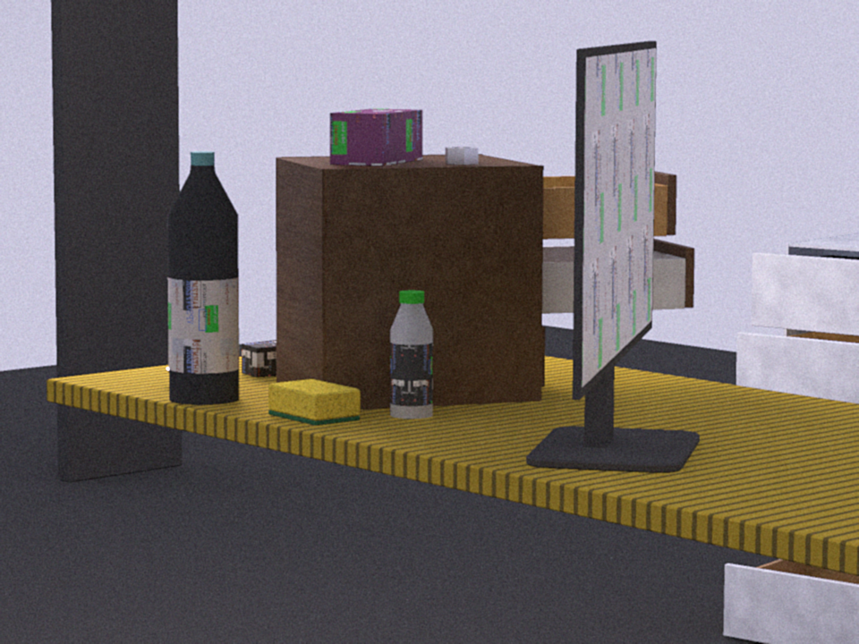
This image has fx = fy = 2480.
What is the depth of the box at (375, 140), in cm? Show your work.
True size ≈ 7.0 cm
Endpoints: (375, 108), (375, 165)
Size in the image = 165 - 108 = 57 px
Depth = focal length · true size / size in the image = 2480 · 7.0 / 57 = 304.6 cm
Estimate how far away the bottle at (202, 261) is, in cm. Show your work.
True size ≈ 31.3 cm
Endpoints: (202, 151), (204, 404)
Size in the image = √((204 - 202)² + (404 - 151)²) = 253 px
Depth = focal length · true size / size in the image = 2480 · 31.3 / 253 = 306.8 cm
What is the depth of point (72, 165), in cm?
614.3
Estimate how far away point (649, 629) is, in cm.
479.5
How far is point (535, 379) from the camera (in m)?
3.105
